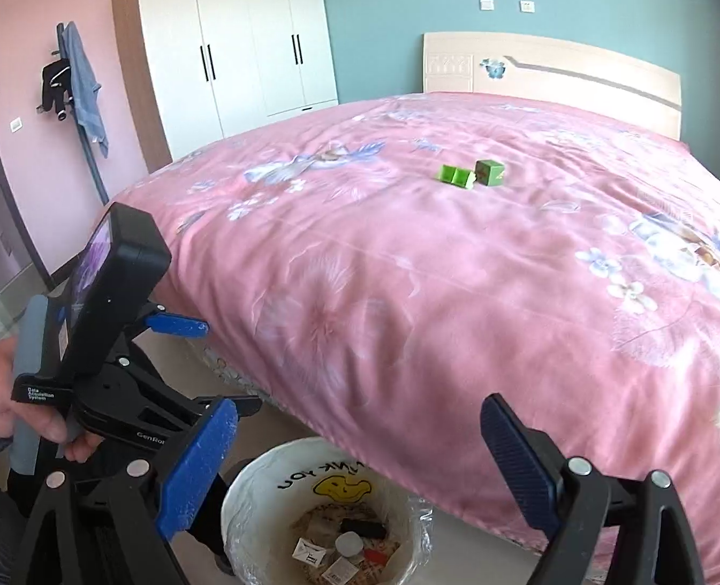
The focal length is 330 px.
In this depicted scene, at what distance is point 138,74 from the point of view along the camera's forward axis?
1377 mm

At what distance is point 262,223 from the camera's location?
0.345m

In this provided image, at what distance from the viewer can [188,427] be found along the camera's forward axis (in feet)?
0.486

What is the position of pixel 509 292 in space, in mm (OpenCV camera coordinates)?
(104, -1, 210)

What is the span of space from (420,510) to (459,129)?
2.579ft

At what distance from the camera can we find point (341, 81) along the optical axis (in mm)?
2474

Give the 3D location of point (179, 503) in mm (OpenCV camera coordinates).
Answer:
(-47, 54, 63)

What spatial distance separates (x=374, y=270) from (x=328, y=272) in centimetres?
4.0

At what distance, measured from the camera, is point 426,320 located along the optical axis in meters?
0.215

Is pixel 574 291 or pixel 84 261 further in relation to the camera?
pixel 574 291

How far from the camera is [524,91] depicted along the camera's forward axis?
1.625 metres

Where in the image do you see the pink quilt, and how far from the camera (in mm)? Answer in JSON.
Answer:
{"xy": [468, 294], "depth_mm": 217}

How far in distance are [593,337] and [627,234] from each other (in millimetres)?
186

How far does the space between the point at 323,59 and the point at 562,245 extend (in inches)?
112.33

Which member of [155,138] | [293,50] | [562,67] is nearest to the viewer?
[562,67]

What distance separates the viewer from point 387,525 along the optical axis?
1.488ft

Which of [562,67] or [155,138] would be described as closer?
[562,67]

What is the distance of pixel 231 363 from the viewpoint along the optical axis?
1.204 ft
